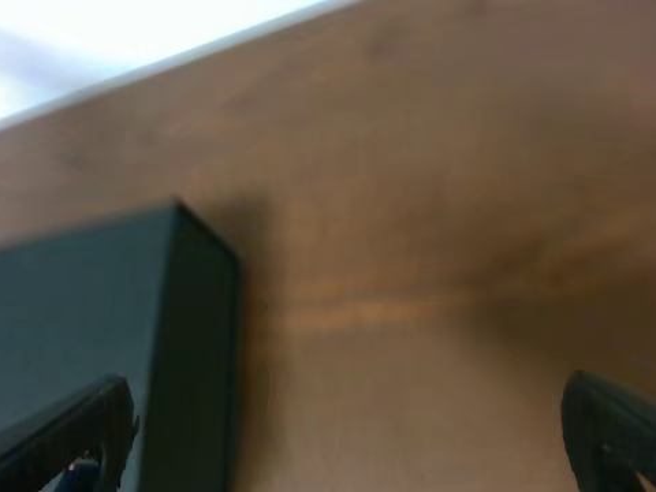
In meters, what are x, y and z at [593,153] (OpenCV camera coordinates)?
(0.177, -0.061, 0.288)

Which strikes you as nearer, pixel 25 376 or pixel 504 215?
pixel 25 376

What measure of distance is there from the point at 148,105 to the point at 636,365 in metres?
0.479

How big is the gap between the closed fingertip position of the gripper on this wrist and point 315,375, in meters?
0.189

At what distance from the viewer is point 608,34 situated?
32.9 cm

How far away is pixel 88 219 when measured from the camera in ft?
1.363

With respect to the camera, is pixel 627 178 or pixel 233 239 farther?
pixel 233 239

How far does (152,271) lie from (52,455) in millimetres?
182

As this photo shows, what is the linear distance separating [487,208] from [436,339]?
0.315 feet

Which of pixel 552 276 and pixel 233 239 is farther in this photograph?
pixel 233 239

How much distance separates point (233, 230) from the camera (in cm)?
35.4

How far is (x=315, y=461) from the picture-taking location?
0.831 ft

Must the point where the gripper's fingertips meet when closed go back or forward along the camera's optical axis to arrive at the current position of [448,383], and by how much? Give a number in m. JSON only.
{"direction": "forward", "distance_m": 0.155}

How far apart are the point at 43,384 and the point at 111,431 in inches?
7.00

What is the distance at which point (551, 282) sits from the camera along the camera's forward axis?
0.258 metres

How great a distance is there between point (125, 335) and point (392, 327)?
0.152 meters

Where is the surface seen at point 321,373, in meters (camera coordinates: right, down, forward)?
(-0.003, 0.080, 0.277)

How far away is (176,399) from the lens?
0.764 ft

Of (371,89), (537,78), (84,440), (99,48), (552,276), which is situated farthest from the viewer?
(99,48)

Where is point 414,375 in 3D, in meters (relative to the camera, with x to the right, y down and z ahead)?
(0.051, 0.076, 0.258)

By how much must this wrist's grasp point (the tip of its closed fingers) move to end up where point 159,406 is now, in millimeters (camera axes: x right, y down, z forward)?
(-85, 44, 124)

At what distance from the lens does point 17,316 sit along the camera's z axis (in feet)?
0.850

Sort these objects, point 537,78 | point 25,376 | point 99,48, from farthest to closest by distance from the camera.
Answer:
1. point 99,48
2. point 537,78
3. point 25,376

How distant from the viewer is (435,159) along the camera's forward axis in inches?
12.83

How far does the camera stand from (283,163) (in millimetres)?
371

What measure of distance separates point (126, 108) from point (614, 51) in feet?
1.514

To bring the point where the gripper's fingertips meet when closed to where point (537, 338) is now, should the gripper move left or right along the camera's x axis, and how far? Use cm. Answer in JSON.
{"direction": "right", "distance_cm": 11.6}
